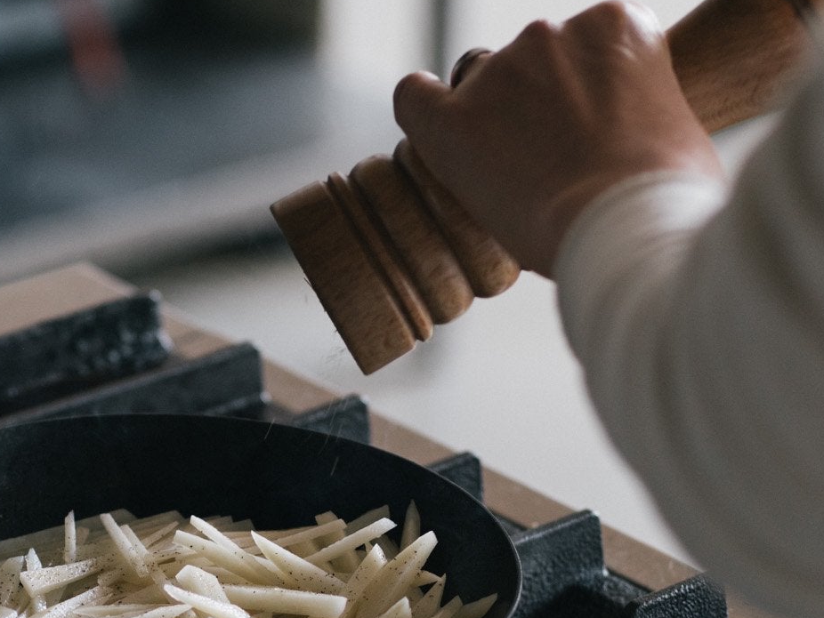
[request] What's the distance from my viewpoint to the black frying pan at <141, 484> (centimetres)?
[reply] 124.3
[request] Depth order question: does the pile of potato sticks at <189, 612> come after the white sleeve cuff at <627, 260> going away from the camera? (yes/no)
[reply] yes
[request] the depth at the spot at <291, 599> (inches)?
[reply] 45.1
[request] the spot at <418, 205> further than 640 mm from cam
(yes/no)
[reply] yes
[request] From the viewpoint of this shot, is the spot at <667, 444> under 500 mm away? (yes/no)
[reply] no
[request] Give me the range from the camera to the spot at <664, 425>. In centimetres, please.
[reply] 93.7
